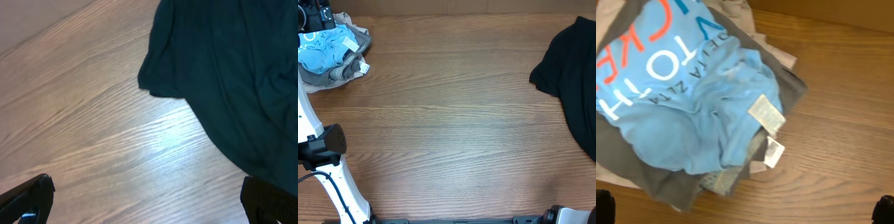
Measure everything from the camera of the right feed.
the light blue T-shirt near 677,100 or the surface at 815,95 farther away:
The surface at 815,95.
the surface at 625,65 camera depth:
32.6 centimetres.
the surface at 639,62 vs the surface at 818,161 closest:
The surface at 639,62.
camera range to the surface at 633,81:
33.2 centimetres.
the surface at 675,13 depth estimate:
31.8 centimetres.
camera range to the surface at 694,163:
31.0 centimetres.
